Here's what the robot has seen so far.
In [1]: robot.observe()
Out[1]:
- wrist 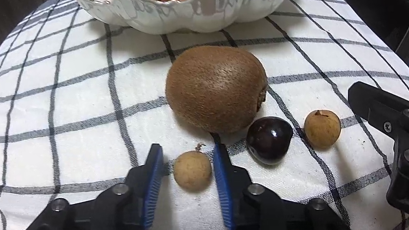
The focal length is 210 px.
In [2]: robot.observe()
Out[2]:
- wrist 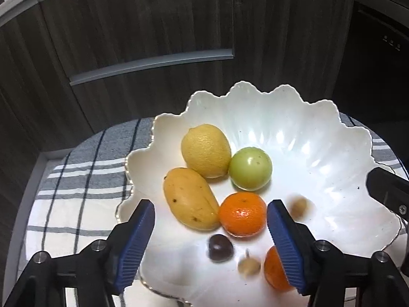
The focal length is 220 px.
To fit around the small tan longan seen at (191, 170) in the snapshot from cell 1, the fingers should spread 2.2cm.
